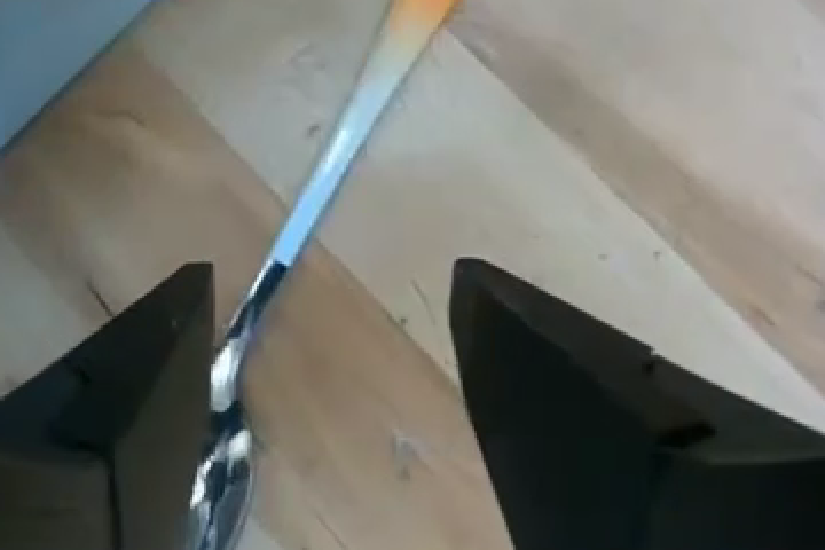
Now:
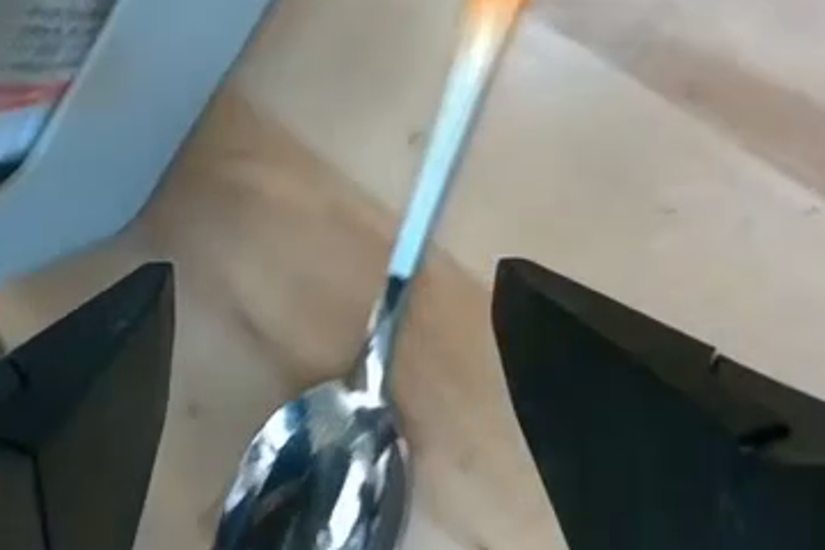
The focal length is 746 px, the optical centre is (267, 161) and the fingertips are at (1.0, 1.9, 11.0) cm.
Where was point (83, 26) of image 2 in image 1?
out of view
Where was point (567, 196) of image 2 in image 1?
[450, 208]
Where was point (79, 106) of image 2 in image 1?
out of view
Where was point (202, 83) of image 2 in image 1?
[107, 25]
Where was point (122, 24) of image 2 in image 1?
out of view
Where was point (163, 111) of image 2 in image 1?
[60, 44]
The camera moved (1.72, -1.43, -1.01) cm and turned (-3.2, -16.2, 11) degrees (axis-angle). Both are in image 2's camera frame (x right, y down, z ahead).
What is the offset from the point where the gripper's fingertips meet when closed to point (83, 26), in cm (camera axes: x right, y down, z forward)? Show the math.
Same point in image 1: out of view, so can't triangulate
Depth ≈ 10.2 cm
Right of the camera = (x − centre x) × depth / focal length = (83 − 267) × 10.2 / 746 = -2.5 cm
Down from the camera = (y − centre y) × depth / focal length = (26 − 161) × 10.2 / 746 = -1.8 cm
From the fingertips = (right, down, depth) − fingertips = (-2.5, -1.8, 10.2) − (1.0, 1.9, 11.0) = (-3.5, -3.7, -0.8) cm
Between the fingers? no
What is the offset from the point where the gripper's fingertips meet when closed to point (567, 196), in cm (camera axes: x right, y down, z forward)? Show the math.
Same point in image 1: (450, 208)
Lens distortion: small
Without the rotation = (450, 208) rotated by (3.2, 16.2, -11) degrees = (698, 107)
Parallax in x = 698 − 567 = 131 px
Pixels from centre = 698 − 267 = 431 px
Depth = (focal length × move right − pixels from centre × move ahead) / parallax = (746 × 1.72 − 431 × (-1.01)) / 131 = (1283.12 − (-435.31)) / 131 = 1718.43 / 131 = 13.1 cm
Right of the camera = (x − centre x) × depth / focal length = (567 − 267) × 13.1 / 746 = 5.3 cm
Down from the camera = (y − centre y) × depth / focal length = (196 − 161) × 13.1 / 746 = 0.6 cm
From the fingertips = (right, down, depth) − fingertips = (5.3, 0.6, 13.1) − (1.0, 1.9, 11.0) = (4.3, -1.3, 2.1) cm
Between the fingers? no
